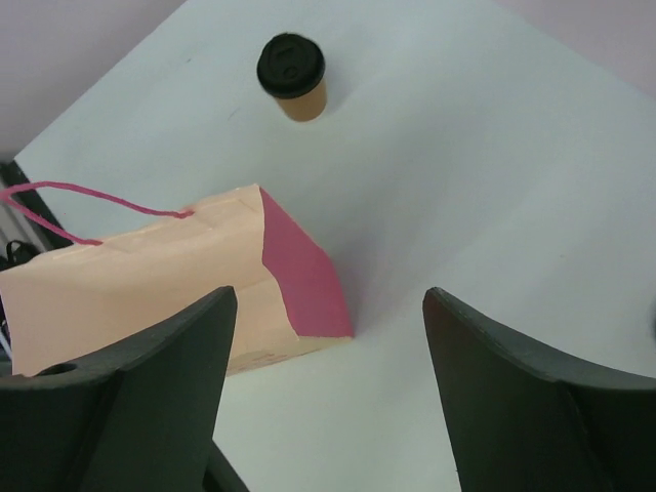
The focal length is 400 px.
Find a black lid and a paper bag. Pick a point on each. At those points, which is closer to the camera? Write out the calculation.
Black lid: at (292, 64), depth: about 49.8 cm
Paper bag: at (80, 297), depth: about 31.1 cm
Comparison: 31.1 < 49.8
Closer: paper bag
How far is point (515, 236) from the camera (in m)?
0.496
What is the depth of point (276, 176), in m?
0.577
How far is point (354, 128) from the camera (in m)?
0.573
